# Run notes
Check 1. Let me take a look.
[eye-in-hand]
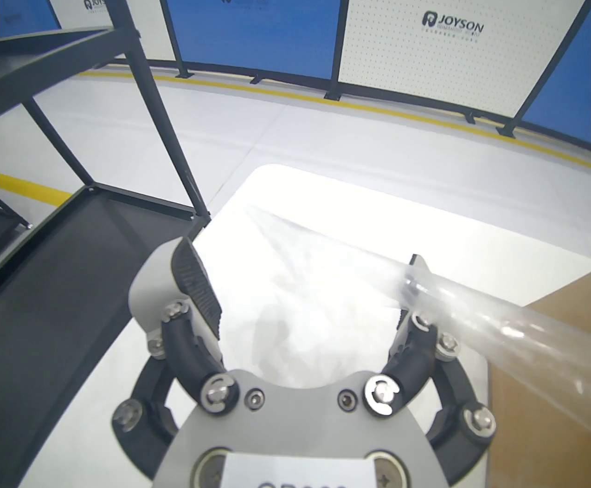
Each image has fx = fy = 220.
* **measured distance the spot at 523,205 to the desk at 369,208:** 1.51 m
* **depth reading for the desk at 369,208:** 0.28 m
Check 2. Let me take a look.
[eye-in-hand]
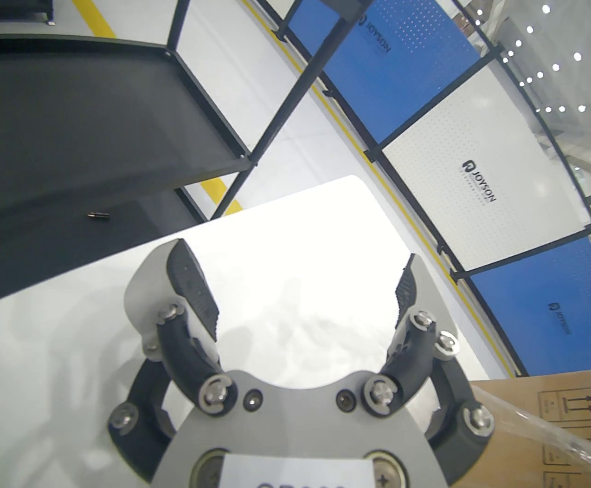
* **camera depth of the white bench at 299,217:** 0.25 m
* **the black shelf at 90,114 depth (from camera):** 0.37 m
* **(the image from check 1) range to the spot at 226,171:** 1.26 m
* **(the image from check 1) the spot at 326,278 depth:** 0.22 m
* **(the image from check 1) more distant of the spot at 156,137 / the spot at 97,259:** the spot at 156,137
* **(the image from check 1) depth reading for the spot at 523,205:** 1.16 m
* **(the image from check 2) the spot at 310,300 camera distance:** 0.21 m
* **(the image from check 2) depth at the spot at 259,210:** 0.22 m
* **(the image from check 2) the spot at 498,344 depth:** 2.10 m
